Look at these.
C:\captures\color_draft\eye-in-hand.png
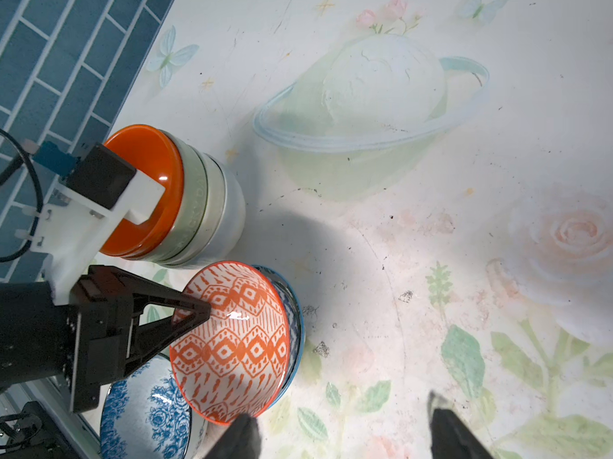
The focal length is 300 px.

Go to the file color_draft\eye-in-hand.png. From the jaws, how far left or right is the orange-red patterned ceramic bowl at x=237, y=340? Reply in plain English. Compared with the fingertips, the orange-red patterned ceramic bowl at x=237, y=340 sits off to the side by 8.8 cm to the left.
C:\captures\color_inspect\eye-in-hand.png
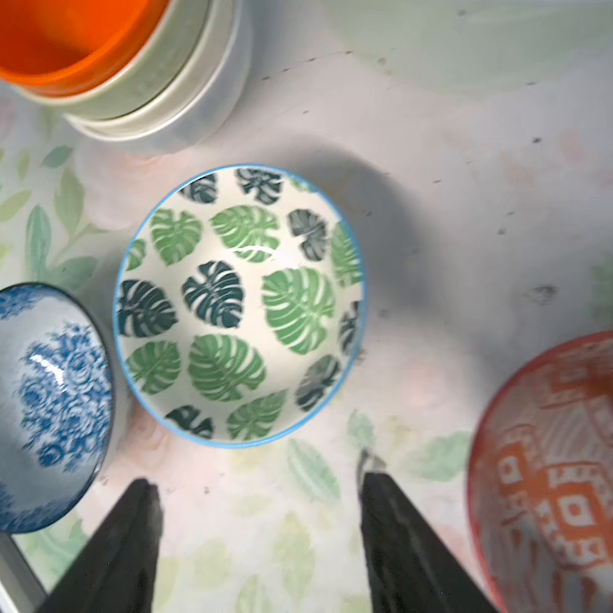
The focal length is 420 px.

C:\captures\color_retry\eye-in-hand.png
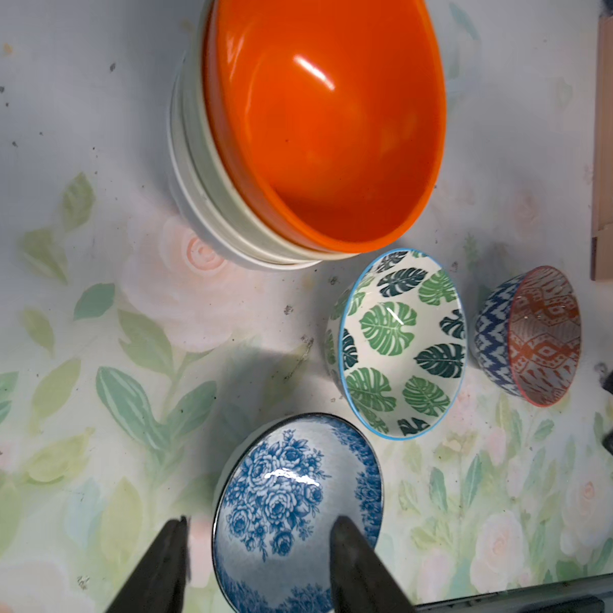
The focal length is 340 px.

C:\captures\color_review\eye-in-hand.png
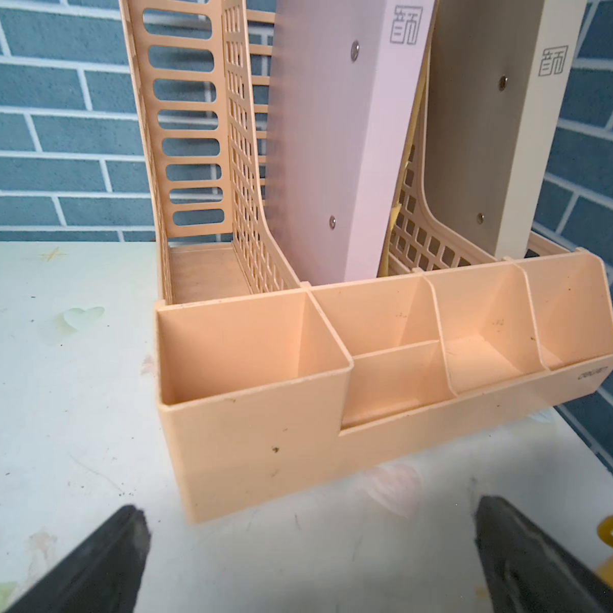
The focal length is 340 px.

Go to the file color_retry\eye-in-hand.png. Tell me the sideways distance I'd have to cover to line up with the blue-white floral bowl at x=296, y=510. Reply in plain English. Seen from the wrist camera, the blue-white floral bowl at x=296, y=510 is offset from the fingertips by 2.7 cm to the right.
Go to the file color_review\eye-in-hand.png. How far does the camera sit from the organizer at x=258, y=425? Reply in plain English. Judging by eye, the organizer at x=258, y=425 is 15.1 cm from the camera.
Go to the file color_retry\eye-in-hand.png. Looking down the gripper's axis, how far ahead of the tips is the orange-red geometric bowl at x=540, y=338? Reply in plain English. Ignoring sideways offset, the orange-red geometric bowl at x=540, y=338 is ahead of the fingertips along the tool axis by 24.4 cm.
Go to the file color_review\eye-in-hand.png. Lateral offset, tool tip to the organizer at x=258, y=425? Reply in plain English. Taken left-right from the claw, the organizer at x=258, y=425 is located 2.0 cm to the left.
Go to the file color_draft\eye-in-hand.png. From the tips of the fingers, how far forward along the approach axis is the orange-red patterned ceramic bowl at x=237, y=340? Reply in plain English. Depth-wise, along the approach, the orange-red patterned ceramic bowl at x=237, y=340 lies in front of the fingers by 14.1 cm.
